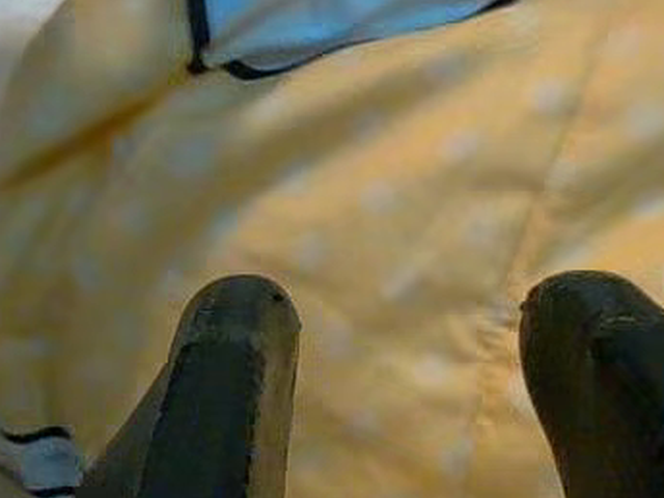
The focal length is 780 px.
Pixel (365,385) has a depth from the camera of 23 cm.
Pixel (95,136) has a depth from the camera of 25 cm.
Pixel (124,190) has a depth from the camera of 26 cm.
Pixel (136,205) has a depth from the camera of 26 cm.
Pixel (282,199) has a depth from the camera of 24 cm.
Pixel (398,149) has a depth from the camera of 24 cm.
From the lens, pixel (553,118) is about 23 cm away.
